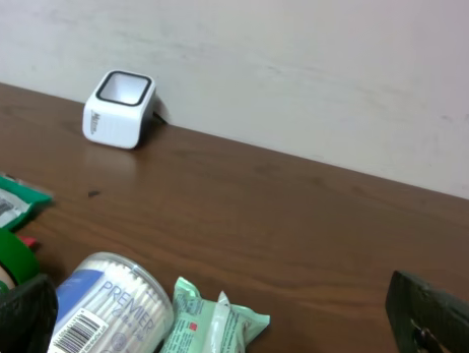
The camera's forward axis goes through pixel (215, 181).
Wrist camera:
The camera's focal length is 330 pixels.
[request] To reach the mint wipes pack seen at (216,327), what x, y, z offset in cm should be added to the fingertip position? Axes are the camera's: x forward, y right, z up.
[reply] (14.5, 0.1, -7.1)
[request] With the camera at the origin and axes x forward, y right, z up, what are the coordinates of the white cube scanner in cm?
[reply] (48.8, -14.4, 10.2)
